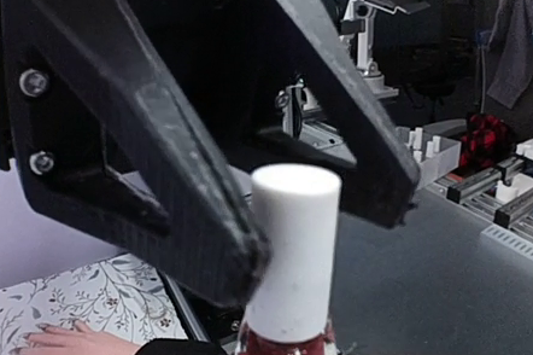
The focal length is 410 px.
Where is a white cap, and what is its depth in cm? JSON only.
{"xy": [294, 203], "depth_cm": 6.5}
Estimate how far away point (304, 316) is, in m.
0.07
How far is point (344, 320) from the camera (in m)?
0.46
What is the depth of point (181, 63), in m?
0.12
